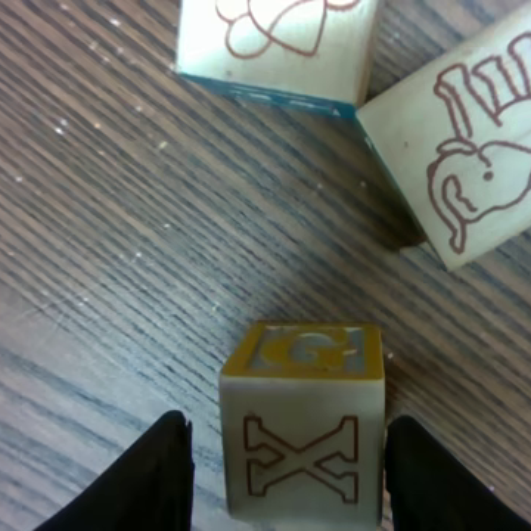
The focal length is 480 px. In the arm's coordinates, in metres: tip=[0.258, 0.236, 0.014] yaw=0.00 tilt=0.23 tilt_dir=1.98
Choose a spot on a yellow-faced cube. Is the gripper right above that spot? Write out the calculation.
Yellow-faced cube: at (303, 370)
Spot straight below the gripper: (299, 438)
Gap right in the image ~ 0.001 m
Gap up in the image ~ 0.016 m
Image right, in the arm's axes = (cos(yaw), sin(yaw)) = (cos(0.00), sin(0.00)) = (1.000, 0.000)
Image up, in the arm's axes = (-sin(yaw), cos(yaw)) = (0.000, 1.000)
Move = gap right * image right + gap up * image up = 0.001 * (1.000, 0.000) + 0.016 * (0.000, 1.000) = (0.001, 0.016) m
Goal = tip + move = (0.258, 0.236) + (0.001, 0.016) = (0.259, 0.252) m
Length of the move = sqrt(0.001**2 + 0.016**2) = 0.016 m
Lined up (within 0.02 m)? 0.016 < 0.02, so yes
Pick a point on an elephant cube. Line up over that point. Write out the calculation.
Elephant cube: at (493, 142)
Spot straight below the gripper: (299, 438)
Gap right in the image ~ 0.030 m
Gap up in the image ~ 0.057 m
Image right, in the arm's axes = (cos(yaw), sin(yaw)) = (cos(0.00), sin(0.00)) = (1.000, 0.000)
Image up, in the arm's axes = (-sin(yaw), cos(yaw)) = (0.000, 1.000)
Move = gap right * image right + gap up * image up = 0.030 * (1.000, 0.000) + 0.057 * (0.000, 1.000) = (0.030, 0.057) m
Goal = tip + move = (0.258, 0.236) + (0.030, 0.057) = (0.288, 0.293) m
Length of the move = sqrt(0.030**2 + 0.057**2) = 0.064 m
Lined up to begin with (within 0.02 m)? 0.064 >= 0.02, so no
